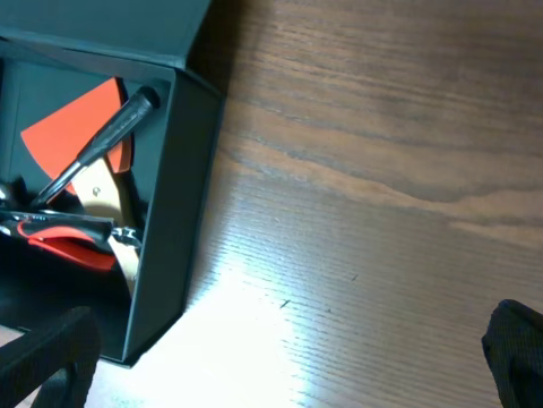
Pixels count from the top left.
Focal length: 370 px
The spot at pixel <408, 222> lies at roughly 10.5 inches from the camera.
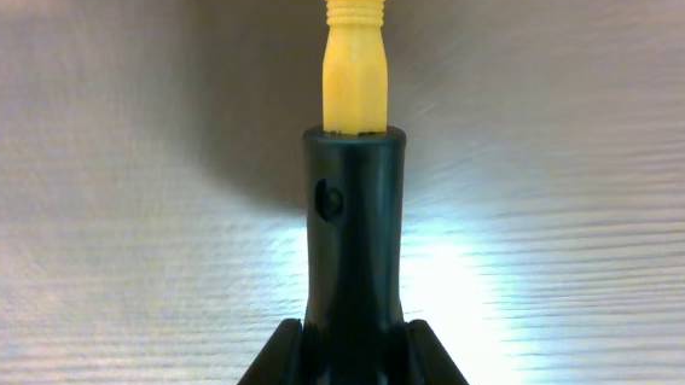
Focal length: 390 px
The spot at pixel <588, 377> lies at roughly 6.0 inches from the camera.
